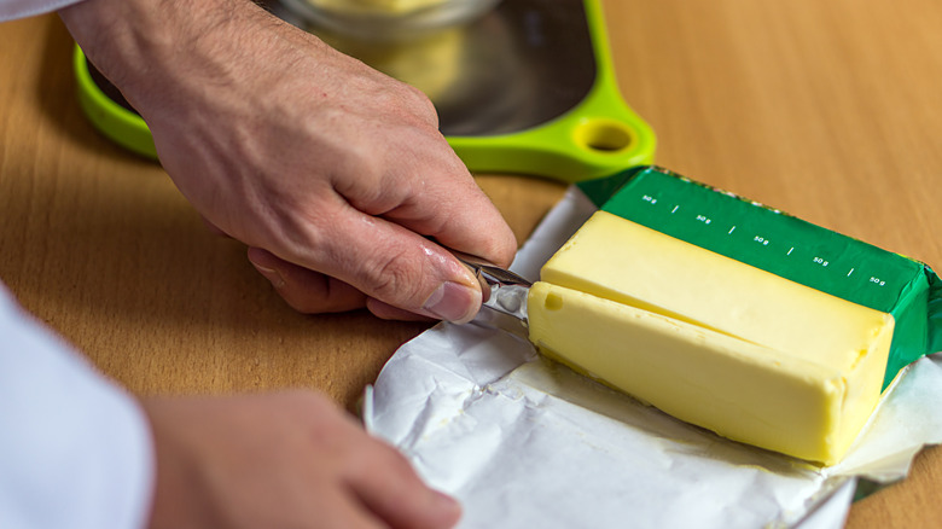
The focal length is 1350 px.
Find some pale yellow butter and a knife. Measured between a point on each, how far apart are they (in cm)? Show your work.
Pale yellow butter: pixel (713, 338), depth ≈ 34.8 cm
Knife: pixel (499, 296), depth ≈ 38.6 cm
Gap in the image plane ≈ 5.5 cm
Depth gap = 38.6 - 34.8 = 3.8 cm
Distance = √(gap in the image plane² + depth gap²) = √(5.5² + 3.8²) = 6.7 cm
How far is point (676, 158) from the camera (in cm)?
46.1
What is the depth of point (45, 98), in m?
0.462
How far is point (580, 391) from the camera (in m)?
0.370
